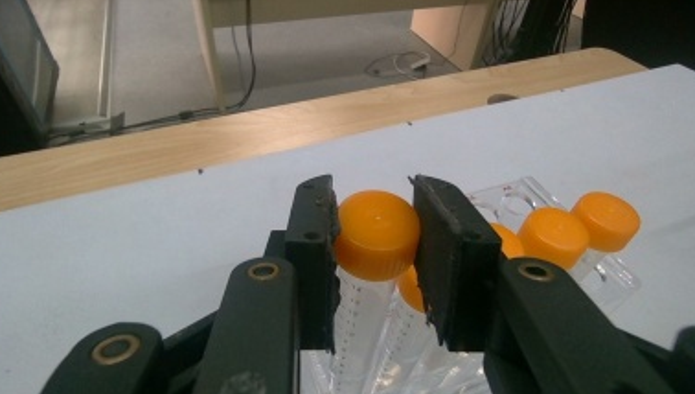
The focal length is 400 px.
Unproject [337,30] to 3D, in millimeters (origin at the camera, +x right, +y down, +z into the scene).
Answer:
(-59, -926, 2236)

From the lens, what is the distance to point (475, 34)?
70.41 inches

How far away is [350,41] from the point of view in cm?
213.8

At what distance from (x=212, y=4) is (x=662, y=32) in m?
1.314

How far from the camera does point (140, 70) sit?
1.805 metres

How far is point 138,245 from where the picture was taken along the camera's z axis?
0.881 feet

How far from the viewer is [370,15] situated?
2426 millimetres

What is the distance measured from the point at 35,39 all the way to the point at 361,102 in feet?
5.100

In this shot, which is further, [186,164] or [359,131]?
[359,131]

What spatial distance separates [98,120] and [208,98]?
0.424 m

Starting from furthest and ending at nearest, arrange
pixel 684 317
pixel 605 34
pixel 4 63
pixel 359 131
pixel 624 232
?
1. pixel 605 34
2. pixel 4 63
3. pixel 359 131
4. pixel 684 317
5. pixel 624 232

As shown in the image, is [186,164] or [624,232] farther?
[186,164]

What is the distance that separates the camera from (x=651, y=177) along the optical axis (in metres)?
0.357

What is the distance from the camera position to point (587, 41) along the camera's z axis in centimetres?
134.8

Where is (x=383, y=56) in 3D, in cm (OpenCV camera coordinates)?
(17.9, -71.1, 204.1)

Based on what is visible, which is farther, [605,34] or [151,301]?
[605,34]

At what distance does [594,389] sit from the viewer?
0.049 meters

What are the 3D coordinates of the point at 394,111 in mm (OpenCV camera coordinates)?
(51, -94, 443)

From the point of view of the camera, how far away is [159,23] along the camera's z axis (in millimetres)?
2199

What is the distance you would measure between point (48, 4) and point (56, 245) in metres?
2.844

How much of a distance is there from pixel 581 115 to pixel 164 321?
432mm

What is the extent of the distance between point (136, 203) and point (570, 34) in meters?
1.665

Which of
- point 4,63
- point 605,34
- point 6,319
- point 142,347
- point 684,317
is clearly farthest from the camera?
point 605,34
